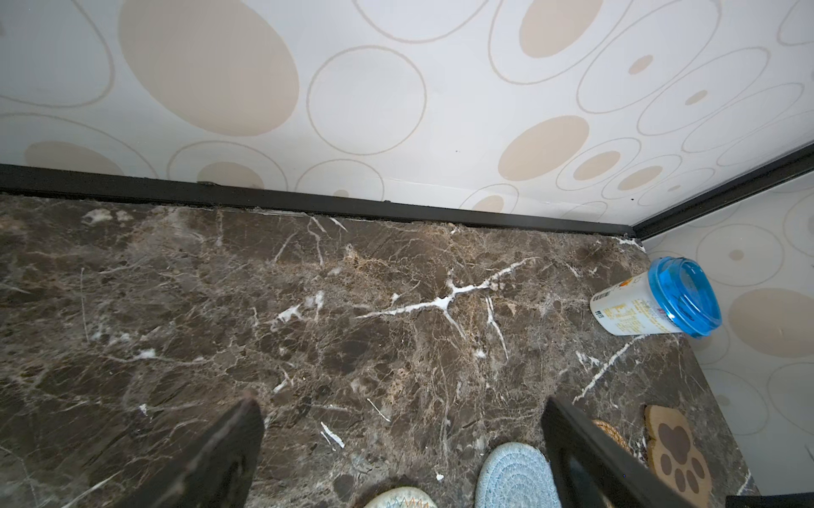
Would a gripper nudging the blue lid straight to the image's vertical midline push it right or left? left
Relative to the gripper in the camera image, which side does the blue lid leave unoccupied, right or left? left
